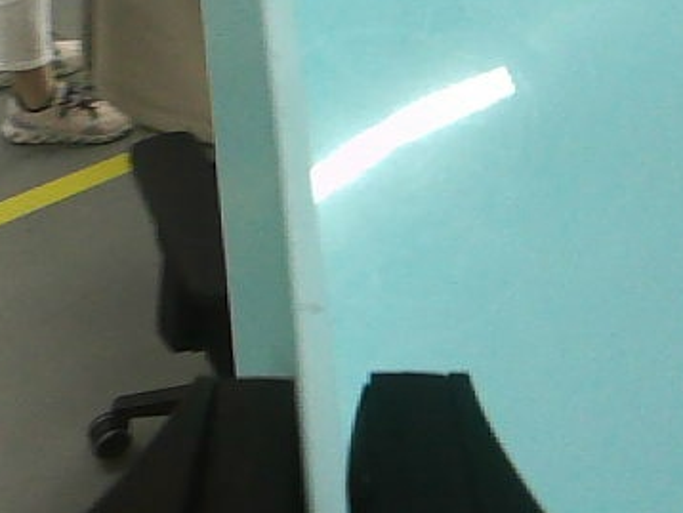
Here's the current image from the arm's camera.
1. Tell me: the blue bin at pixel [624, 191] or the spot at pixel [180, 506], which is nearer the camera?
The spot at pixel [180, 506]
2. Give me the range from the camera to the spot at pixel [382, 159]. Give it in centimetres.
21.6 cm
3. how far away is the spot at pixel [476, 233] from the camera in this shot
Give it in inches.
8.4 in
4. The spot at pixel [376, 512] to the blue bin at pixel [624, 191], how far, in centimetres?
15.7 cm
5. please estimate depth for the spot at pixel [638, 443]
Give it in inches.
8.0 in
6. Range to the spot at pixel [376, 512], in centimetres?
8.7 cm
